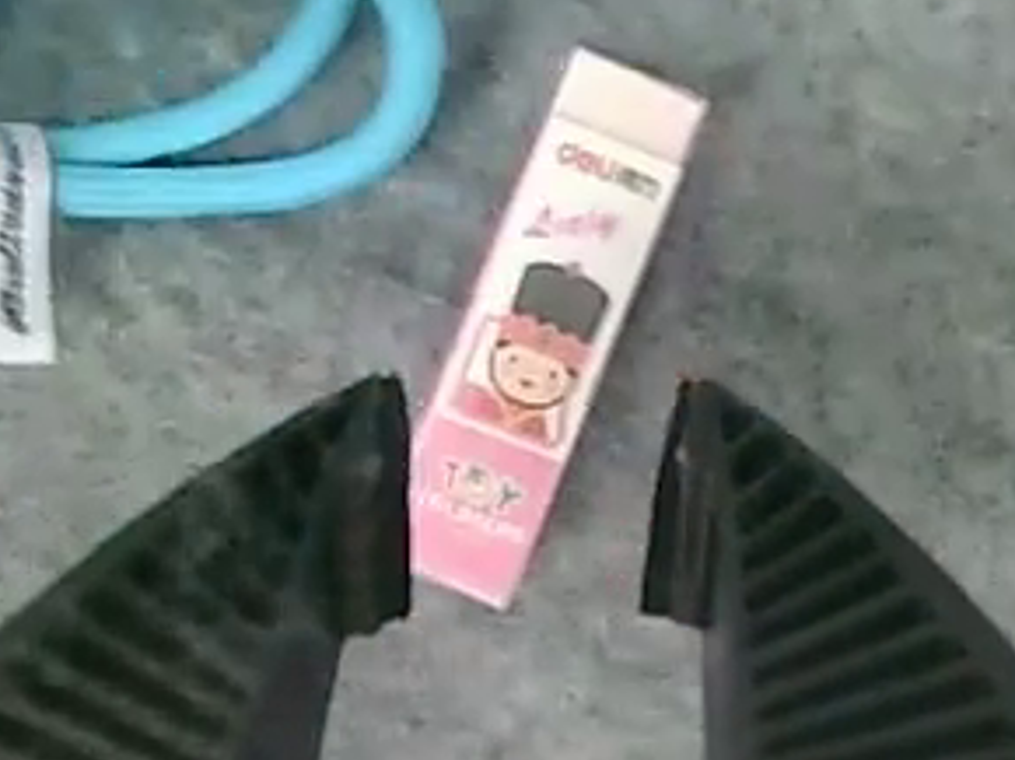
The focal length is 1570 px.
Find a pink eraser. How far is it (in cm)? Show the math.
Location: (565, 260)
Edges: (438, 583), (639, 75)
Size in the image = sqrt((639 - 438)^2 + (583 - 75)^2) = 546 px
Real size ≈ 5.9 cm
Depth = focal length * real size / size in the image = 1570 * 5.9 / 546 = 17.0 cm
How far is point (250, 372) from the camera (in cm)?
18.1
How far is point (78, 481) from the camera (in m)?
0.18
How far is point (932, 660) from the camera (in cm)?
9.9
